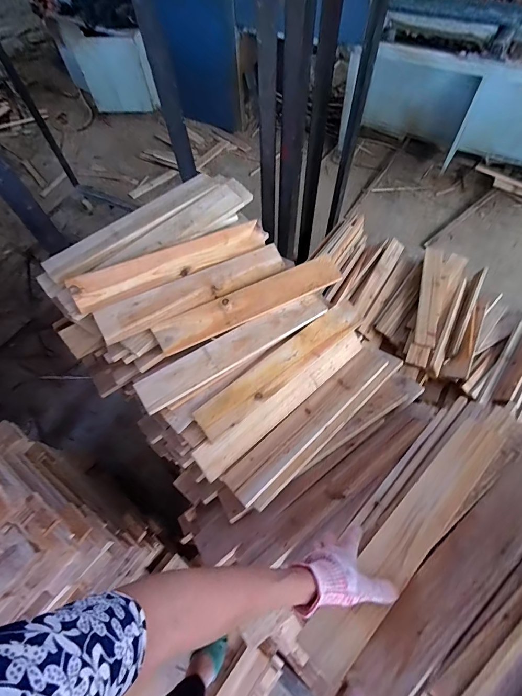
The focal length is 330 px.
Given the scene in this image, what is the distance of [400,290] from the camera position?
1.359 metres

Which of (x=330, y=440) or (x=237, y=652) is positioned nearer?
(x=330, y=440)

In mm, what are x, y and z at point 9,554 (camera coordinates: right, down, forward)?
(-391, 321, 509)

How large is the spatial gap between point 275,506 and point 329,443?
179 mm

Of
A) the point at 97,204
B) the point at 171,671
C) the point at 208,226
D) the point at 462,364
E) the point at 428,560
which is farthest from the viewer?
the point at 97,204

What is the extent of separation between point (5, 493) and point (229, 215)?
731 mm

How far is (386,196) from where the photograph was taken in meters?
2.192

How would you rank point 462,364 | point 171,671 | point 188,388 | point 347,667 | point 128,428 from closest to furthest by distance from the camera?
point 347,667 → point 188,388 → point 171,671 → point 462,364 → point 128,428

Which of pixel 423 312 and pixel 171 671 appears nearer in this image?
pixel 171 671

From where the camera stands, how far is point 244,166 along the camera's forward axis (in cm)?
215.4

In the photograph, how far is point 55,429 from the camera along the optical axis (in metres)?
1.558

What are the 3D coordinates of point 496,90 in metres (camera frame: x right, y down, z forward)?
(1.314, -1.434, 1.822)

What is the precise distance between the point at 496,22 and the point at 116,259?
7.678ft

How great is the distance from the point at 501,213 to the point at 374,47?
5.270ft

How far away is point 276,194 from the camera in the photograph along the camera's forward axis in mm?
1023

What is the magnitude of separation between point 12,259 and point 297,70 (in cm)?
204.7

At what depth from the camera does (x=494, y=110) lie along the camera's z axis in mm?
1943

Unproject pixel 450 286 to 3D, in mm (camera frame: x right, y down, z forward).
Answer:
(779, -253, 1343)

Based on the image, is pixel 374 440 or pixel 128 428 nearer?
pixel 374 440

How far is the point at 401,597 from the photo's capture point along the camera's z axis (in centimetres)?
50.7

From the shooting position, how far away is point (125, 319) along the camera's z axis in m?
0.753

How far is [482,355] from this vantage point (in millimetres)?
1301

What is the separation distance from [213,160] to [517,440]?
8.438 ft
